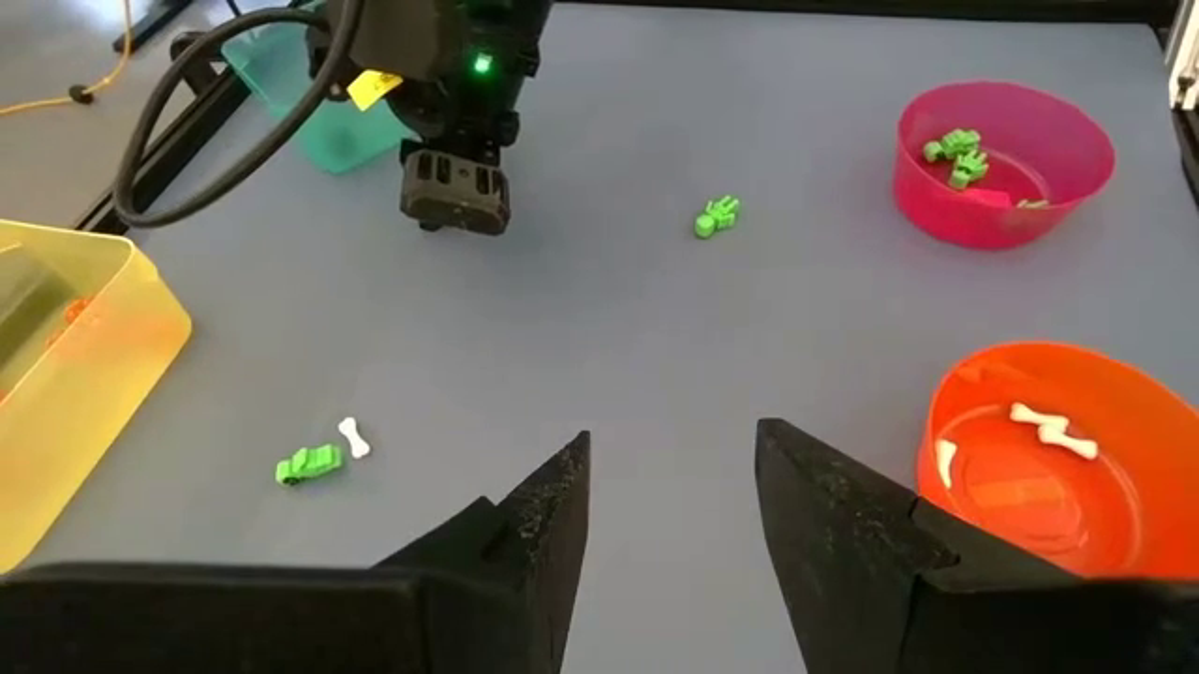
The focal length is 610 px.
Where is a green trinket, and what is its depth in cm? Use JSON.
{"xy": [716, 218], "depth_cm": 39.0}
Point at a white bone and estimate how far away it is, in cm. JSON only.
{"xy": [353, 440], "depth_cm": 32.9}
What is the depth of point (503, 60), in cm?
30.7
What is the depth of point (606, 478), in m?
0.310
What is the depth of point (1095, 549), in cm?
26.8
